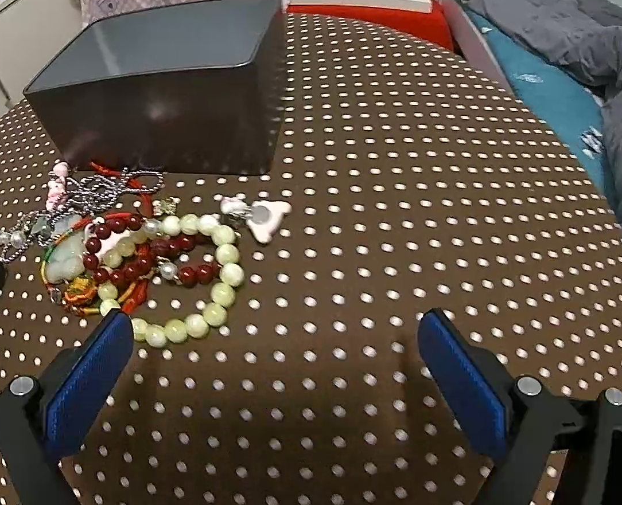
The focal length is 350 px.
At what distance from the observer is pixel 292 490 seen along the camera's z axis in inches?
4.34

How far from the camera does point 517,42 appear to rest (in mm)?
826

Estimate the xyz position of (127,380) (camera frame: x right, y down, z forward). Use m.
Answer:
(-0.076, 0.057, 0.130)

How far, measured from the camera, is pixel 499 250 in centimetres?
16.1

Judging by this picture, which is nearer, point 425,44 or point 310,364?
point 310,364

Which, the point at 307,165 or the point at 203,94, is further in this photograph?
the point at 307,165

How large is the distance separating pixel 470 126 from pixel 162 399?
0.768 ft

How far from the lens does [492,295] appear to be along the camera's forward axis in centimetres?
14.9

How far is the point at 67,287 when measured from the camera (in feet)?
0.475

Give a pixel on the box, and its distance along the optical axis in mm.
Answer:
(167, 98), 143 mm

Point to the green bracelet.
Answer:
(208,287)

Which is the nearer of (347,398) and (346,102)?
(347,398)

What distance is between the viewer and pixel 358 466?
11.5 cm

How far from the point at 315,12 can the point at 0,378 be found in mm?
1393

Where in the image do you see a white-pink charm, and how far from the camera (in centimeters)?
[262,215], 16.7 centimeters

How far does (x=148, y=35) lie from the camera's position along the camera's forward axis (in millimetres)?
155

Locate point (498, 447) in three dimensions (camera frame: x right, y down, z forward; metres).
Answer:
(0.041, 0.043, 0.061)

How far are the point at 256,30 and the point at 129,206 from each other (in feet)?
0.385

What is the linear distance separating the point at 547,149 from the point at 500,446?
216mm

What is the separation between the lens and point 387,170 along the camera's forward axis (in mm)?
187
